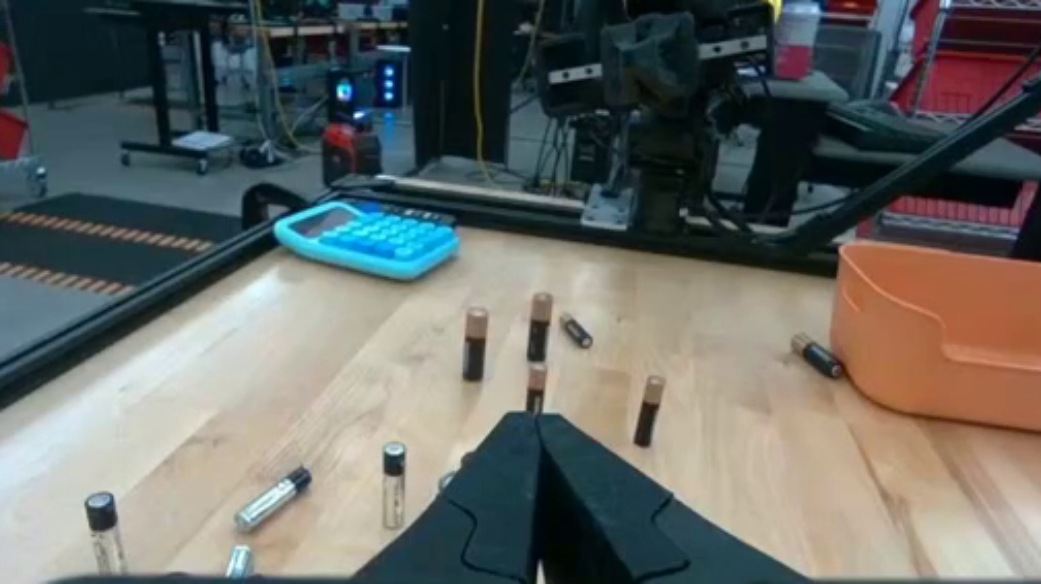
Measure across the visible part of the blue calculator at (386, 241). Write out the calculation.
Physical size ≈ 16.9 cm
Edge pixels: (278, 223), (453, 253)
Size in pixels = sqrt((453 - 278)^2 + (253 - 223)^2) = 178 px
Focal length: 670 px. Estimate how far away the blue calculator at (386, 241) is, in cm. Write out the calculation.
Depth = focal length * physical size / size in pixels = 670 * 16.9 / 178 = 63.6 cm
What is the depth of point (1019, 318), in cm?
51.5
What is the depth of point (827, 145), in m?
1.078
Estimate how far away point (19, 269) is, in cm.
261.0
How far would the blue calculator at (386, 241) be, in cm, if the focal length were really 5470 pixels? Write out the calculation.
Depth = focal length * physical size / size in pixels = 5470 * 16.9 / 178 = 519.3 cm
